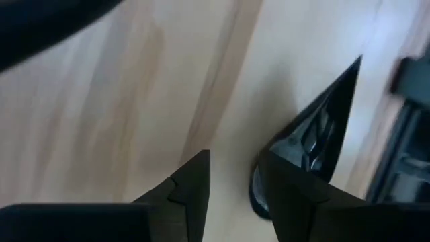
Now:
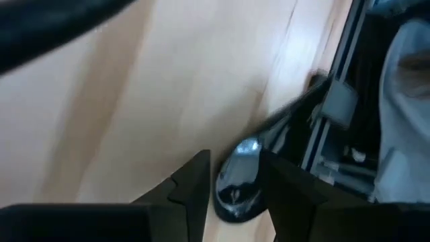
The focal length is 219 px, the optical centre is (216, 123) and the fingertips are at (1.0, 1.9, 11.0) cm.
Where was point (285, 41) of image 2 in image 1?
[373, 30]
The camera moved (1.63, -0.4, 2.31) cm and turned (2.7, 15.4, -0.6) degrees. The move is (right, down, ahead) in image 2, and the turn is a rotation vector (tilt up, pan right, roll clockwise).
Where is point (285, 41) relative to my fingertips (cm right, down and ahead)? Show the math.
Match in image 1: (373, 30)
Lens distortion: too large to triangulate
Estimated depth ~ 13.8 cm
Right of the camera = (x - centre x) * depth / focal length = (285 - 216) * 13.8 / 219 = 4.3 cm
Down from the camera = (y - centre y) * depth / focal length = (41 - 123) * 13.8 / 219 = -5.2 cm
From the fingertips = (right, down, depth) - fingertips = (4.3, -5.2, 13.8) - (1.0, 1.9, 11.0) = (3.3, -7.1, 2.8) cm
Between the fingers? no
